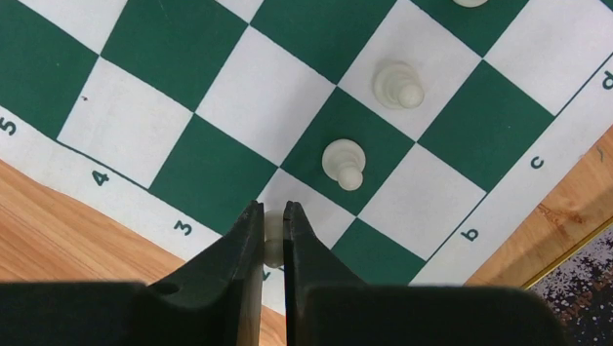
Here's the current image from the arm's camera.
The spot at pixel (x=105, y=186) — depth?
158mm
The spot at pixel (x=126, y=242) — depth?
169mm
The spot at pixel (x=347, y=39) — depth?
143mm
